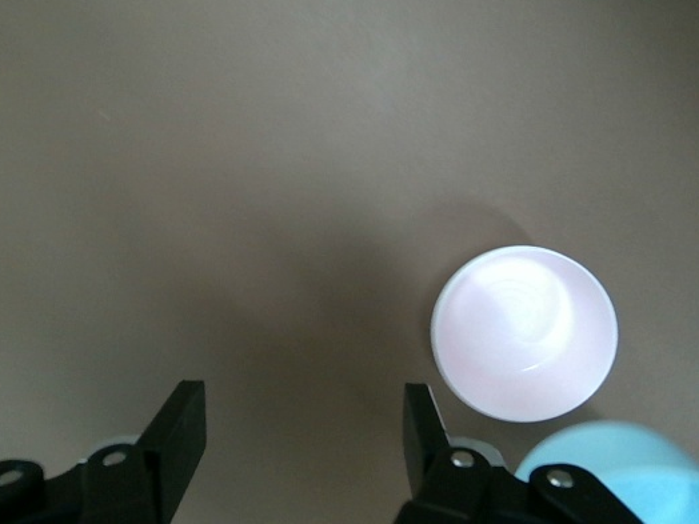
(1) Do we move right or left to line up with the white bowl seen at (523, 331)? Tell me briefly.
Solution: Hmm, right.
(2) What's the approach distance from the fingertips to the white bowl in millimetres? Tell me briefly.
Solution: About 203 millimetres along the axis.
